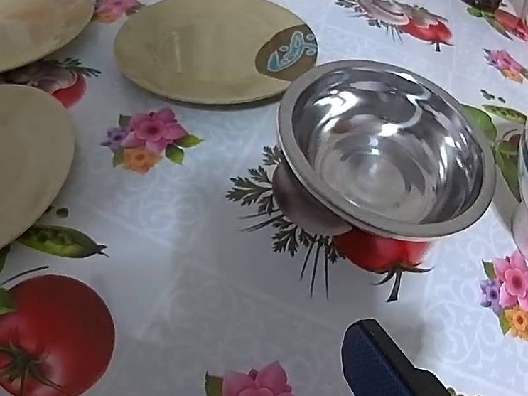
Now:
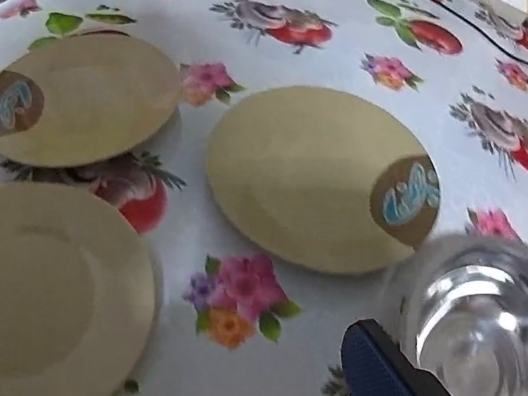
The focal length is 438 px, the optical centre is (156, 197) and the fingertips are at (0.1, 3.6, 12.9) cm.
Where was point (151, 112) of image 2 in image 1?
[70, 26]
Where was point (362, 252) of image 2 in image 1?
[251, 87]
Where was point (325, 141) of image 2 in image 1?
[217, 24]
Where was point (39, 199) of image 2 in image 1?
out of view
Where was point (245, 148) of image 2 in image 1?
[149, 37]
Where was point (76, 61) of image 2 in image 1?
[9, 5]
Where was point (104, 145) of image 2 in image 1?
[33, 52]
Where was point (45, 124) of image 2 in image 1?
out of view
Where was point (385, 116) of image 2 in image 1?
[267, 4]
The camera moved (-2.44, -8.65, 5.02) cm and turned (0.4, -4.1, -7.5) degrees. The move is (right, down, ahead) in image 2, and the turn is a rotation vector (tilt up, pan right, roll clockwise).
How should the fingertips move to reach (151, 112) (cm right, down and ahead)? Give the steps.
Same point in image 1: (70, 26)
Lens distortion: too large to triangulate
Depth ≈ 29.2 cm
Right of the camera = (x − centre x) × depth ÷ focal length = (151 − 156) × 29.2 ÷ 438 = -0.3 cm
Down from the camera = (y − centre y) × depth ÷ focal length = (112 − 197) × 29.2 ÷ 438 = -5.7 cm
Offset = (right, down, depth) − fingertips = (-0.3, -5.7, 29.2) − (0.1, 3.6, 12.9) = (-0.4, -9.3, 16.3) cm
Would closing now pinch that exact spot? no
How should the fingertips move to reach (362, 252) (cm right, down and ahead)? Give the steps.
Same point in image 1: (251, 87)
Lens distortion: noticeable, but triangulation still works here
With the camera's turn undone = (251, 87) rotated by (-0.4, 4.1, 7.5) degrees = (298, 104)
Shift in y = 104 − 252 = -148 px
Pixels from centre = 104 − 197 = -93 px
Depth = (focal length × move down − pixels from centre × move ahead) ÷ shift = (438 × (-8.65) − (-93) × 5.02) ÷ (-148) = (-3788.7 − (-466.86)) ÷ (-148) = -3321.84 ÷ (-148) = 22.4 cm
Right of the camera ≈ 11.5 cm
Down from the camera ≈ 3.0 cm
Offset = (right, down, depth) − fingertips = (11.5, 3.0, 22.4) − (0.1, 3.6, 12.9) = (11.4, -0.6, 9.5) cm
Would closing now pinch that exact spot? no
